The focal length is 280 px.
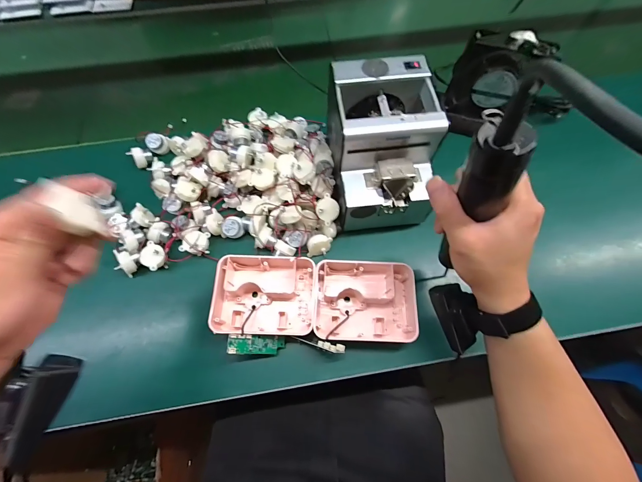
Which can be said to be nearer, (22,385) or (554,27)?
(22,385)

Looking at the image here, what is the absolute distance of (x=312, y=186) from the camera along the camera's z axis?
1.321 ft

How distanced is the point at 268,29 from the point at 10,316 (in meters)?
0.704

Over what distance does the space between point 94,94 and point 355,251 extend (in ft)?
1.873

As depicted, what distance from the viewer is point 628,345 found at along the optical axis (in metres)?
0.656

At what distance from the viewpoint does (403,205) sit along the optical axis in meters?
0.372

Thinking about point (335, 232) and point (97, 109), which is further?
point (97, 109)

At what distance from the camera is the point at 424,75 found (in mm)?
354

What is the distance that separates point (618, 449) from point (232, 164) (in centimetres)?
53.6

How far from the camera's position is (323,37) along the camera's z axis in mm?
631

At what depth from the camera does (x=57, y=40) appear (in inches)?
25.10

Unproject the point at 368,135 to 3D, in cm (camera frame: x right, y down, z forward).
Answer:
(5.5, -12.2, 32.6)

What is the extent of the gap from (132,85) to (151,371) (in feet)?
1.726

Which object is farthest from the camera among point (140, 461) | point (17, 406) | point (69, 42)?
point (140, 461)

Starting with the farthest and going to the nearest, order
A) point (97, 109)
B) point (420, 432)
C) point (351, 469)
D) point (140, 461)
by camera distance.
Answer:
point (140, 461) → point (97, 109) → point (420, 432) → point (351, 469)

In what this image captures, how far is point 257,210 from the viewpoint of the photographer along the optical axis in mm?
418

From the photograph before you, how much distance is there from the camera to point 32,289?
0.672ft

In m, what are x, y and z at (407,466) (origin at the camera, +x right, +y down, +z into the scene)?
(0.127, 0.331, 0.414)

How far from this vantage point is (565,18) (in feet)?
2.937

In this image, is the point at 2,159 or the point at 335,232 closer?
the point at 335,232

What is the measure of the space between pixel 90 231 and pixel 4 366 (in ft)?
0.396

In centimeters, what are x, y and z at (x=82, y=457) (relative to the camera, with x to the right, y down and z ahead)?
(-67.6, 61.3, 80.1)

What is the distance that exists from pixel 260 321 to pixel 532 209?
0.321m
